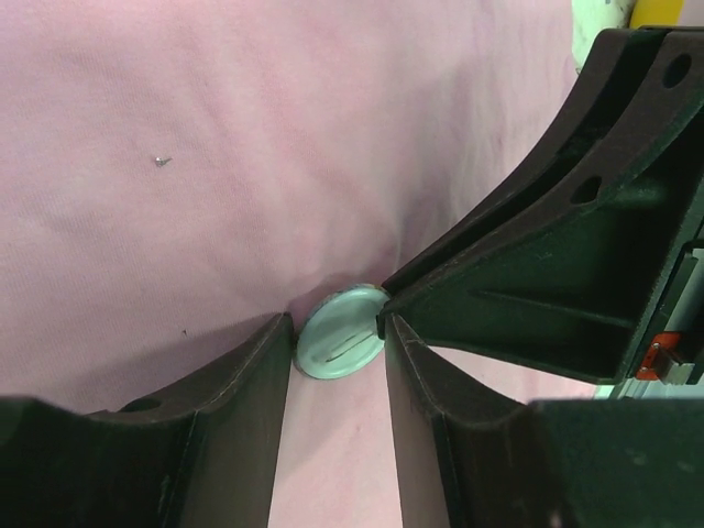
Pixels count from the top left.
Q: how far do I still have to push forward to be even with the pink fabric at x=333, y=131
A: 2.1 inches
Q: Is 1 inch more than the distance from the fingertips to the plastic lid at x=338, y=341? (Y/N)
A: Y
